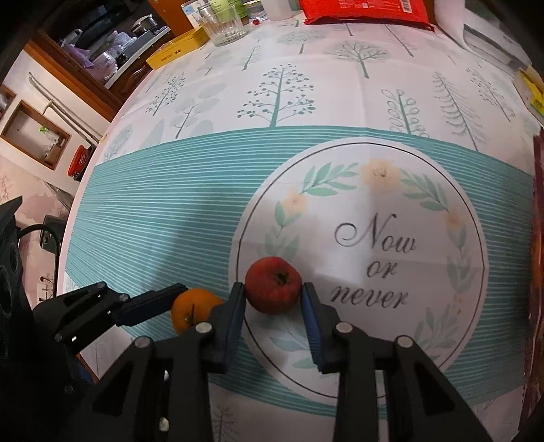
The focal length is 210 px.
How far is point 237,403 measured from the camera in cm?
11.9

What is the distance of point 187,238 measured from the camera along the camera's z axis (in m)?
0.17

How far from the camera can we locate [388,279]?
117 millimetres

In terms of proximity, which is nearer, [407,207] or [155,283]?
[407,207]

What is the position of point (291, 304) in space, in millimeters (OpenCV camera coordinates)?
(10, 39, 111)

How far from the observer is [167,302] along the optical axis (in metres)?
0.13

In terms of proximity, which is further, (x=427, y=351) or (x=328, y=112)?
(x=328, y=112)

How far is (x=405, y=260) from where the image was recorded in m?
0.12

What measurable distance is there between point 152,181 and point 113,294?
0.476 ft

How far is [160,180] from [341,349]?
22.8cm

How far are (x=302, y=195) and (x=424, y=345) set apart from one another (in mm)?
141

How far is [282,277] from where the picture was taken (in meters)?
0.11

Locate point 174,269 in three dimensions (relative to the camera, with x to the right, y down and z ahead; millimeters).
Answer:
(-86, 31, 166)

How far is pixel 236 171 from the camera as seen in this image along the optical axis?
0.17 meters

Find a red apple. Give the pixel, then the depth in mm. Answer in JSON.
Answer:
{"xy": [274, 284], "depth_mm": 108}

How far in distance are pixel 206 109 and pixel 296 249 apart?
210 millimetres

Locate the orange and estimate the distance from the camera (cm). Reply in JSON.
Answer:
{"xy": [193, 306], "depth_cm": 11.8}

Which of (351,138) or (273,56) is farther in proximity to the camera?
(273,56)

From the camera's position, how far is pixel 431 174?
0.12 metres
